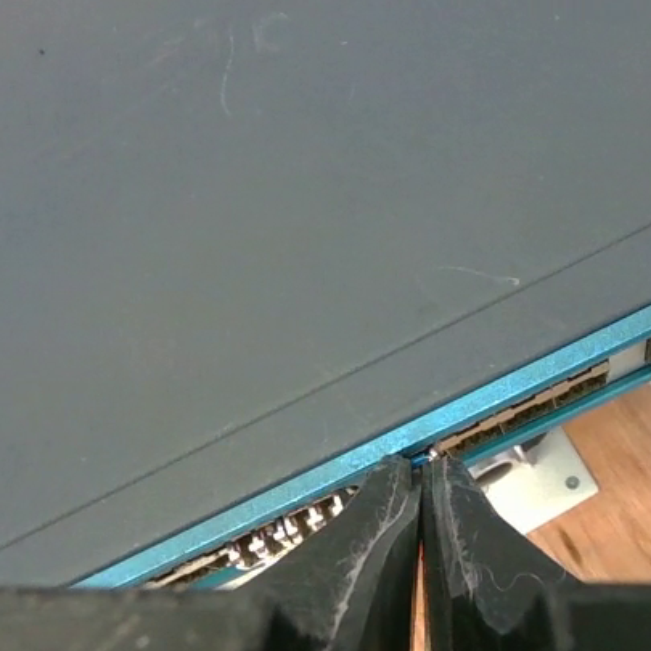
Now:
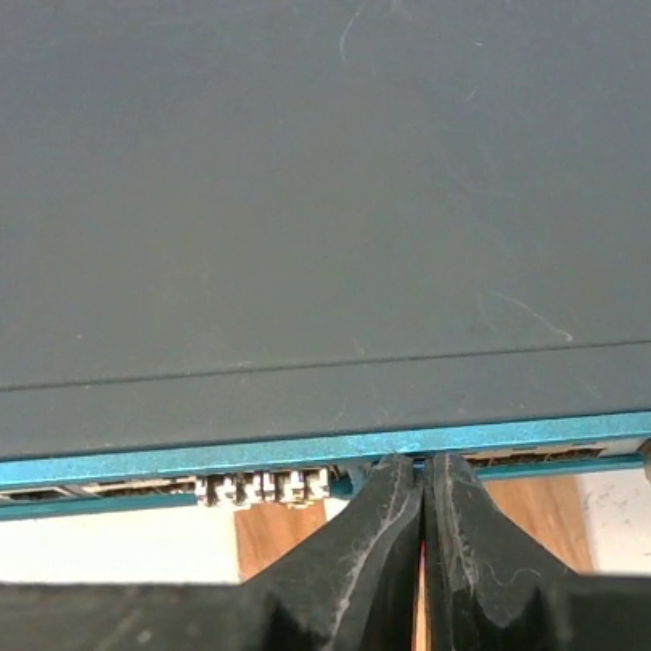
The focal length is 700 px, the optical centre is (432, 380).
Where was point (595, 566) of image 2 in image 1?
out of view
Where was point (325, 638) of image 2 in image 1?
on the gripper
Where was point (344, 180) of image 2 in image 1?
[288, 221]
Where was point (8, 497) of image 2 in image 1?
hidden
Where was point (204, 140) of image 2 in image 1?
[164, 238]
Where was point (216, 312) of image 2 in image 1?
[218, 378]
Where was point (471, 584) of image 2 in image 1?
on the gripper
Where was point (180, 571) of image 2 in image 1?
hidden
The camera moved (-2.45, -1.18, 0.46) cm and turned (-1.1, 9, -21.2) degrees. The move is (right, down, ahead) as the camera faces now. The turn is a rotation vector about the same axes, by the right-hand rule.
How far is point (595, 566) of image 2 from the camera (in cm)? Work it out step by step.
Match in image 1: out of view, so can't triangulate
Depth by eye ~ 44.5 cm
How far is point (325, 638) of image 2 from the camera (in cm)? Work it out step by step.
Match in image 1: it moves with the camera, so can't triangulate
Depth by eye ~ 5.5 cm
